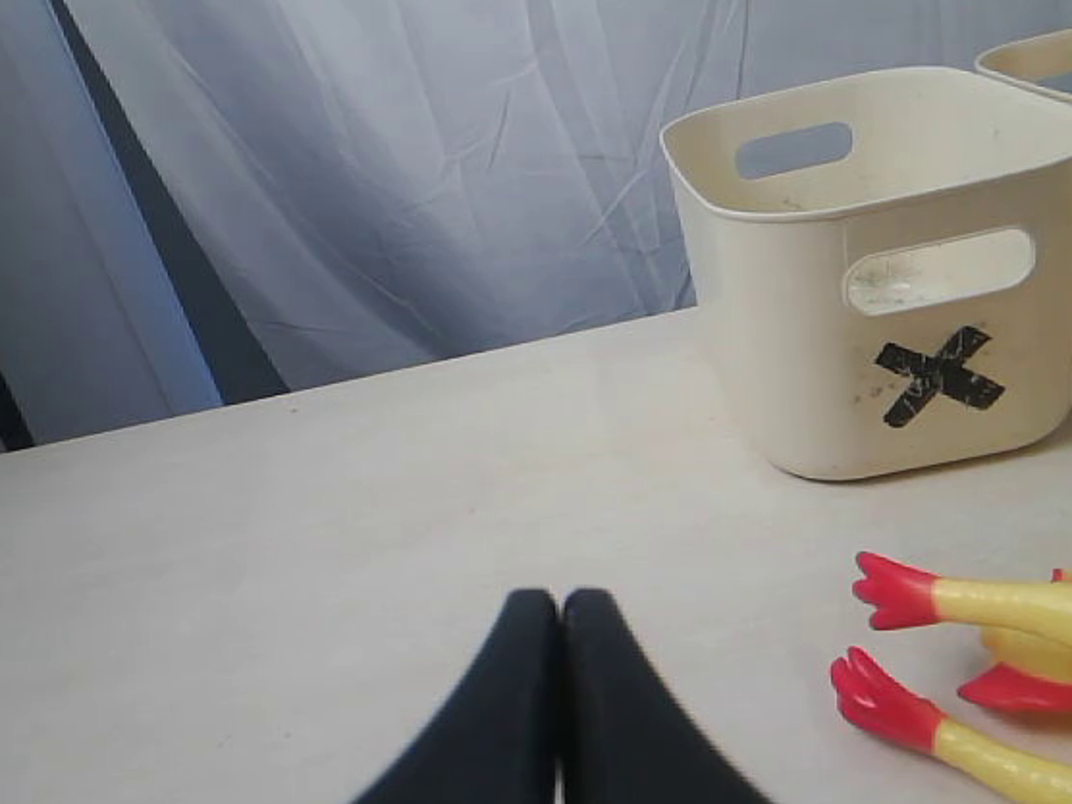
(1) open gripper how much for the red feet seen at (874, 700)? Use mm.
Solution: 20 millimetres.
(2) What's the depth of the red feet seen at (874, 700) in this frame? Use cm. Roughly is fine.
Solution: 32 centimetres.
